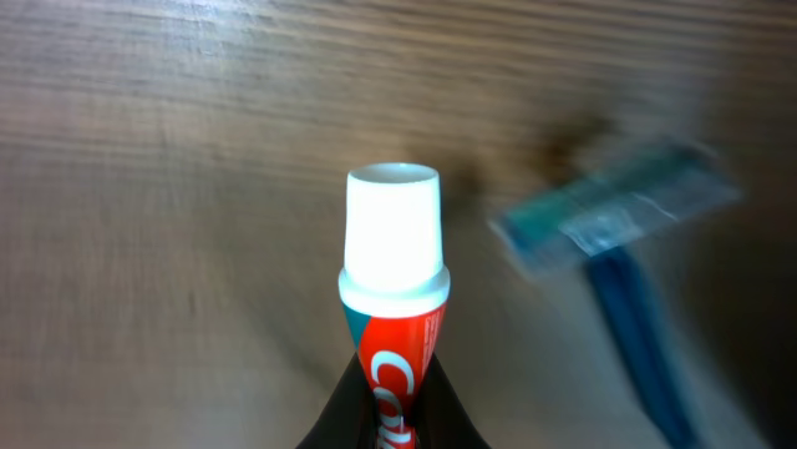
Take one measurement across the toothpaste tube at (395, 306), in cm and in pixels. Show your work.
Actual size ≈ 1.7 cm
Endpoints: (344, 306), (445, 306)
Size in pixels = 445 − 344 = 101 px
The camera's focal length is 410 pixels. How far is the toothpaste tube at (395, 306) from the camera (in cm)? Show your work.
Distance from the camera = focal length × actual size / size in pixels = 410 × 1.7 / 101 = 6.9 cm
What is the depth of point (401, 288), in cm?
6.8
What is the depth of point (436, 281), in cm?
7.0
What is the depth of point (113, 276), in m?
0.116
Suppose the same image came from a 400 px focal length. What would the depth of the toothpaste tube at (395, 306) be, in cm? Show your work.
Distance from the camera = focal length × actual size / size in pixels = 400 × 1.7 / 101 = 6.7 cm
